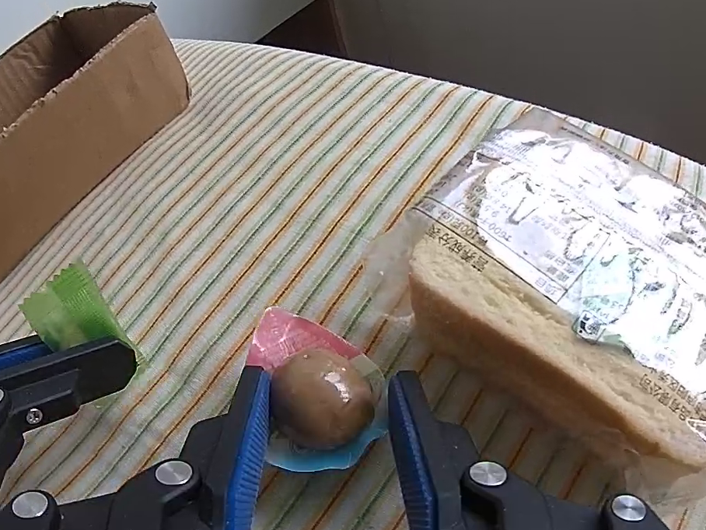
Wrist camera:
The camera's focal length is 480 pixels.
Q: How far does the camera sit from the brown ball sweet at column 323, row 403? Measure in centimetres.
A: I'd say 11.4 centimetres.
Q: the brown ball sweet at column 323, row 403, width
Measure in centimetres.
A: Around 2.6 centimetres, I'd say.
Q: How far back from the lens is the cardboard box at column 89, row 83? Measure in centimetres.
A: It's roughly 20.2 centimetres from the lens.
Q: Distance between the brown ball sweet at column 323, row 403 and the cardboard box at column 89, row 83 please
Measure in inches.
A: My estimate is 7.4 inches.
